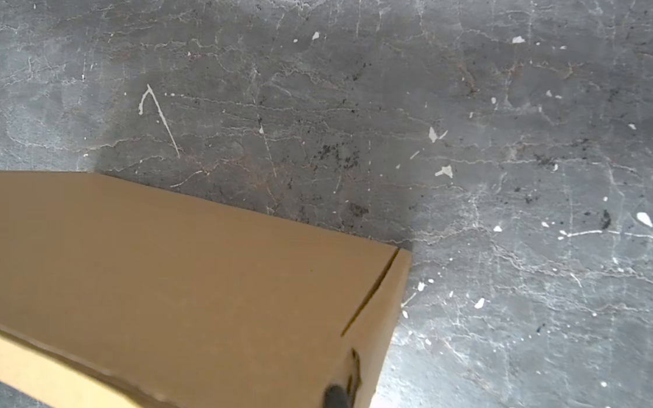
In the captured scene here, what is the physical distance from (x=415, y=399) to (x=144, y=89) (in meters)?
0.311

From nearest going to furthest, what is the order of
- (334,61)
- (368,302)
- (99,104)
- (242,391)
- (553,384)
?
(242,391)
(368,302)
(553,384)
(334,61)
(99,104)

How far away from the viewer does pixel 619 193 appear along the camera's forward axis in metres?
0.230

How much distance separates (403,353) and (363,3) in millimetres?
230

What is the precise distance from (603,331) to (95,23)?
453 mm

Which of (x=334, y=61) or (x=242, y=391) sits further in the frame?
(x=334, y=61)

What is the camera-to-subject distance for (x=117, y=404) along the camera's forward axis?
8.3 cm

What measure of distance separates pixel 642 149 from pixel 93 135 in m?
0.413

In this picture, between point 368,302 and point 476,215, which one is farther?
point 476,215

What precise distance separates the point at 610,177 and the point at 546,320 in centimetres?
8.8

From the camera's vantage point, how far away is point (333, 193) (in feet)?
0.925

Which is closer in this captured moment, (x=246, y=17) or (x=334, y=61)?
(x=334, y=61)

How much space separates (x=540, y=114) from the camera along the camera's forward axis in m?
0.243

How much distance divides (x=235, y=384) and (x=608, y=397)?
0.787 ft

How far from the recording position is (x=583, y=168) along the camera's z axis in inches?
9.29

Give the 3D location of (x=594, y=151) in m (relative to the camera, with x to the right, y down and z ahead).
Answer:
(0.160, -0.030, 0.234)

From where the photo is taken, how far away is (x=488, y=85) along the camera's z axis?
25.2 centimetres

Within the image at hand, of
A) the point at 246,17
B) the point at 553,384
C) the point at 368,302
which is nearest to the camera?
the point at 368,302

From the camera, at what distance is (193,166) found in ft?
1.042

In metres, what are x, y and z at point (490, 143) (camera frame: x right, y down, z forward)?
(0.105, -0.037, 0.251)

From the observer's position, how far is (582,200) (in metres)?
0.236

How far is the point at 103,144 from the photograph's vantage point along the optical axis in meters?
0.346

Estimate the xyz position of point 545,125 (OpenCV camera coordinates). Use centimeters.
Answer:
(13.5, -4.6, 24.2)
